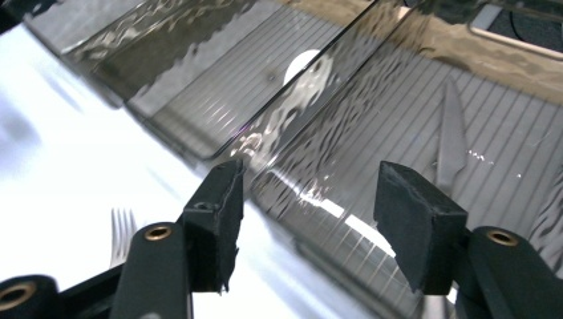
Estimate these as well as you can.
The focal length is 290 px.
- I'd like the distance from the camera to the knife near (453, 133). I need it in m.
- Roughly 0.247 metres from the viewpoint.
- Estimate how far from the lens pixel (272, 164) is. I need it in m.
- I'd estimate 0.172 metres.
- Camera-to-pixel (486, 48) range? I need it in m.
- Looks like 0.263 metres.
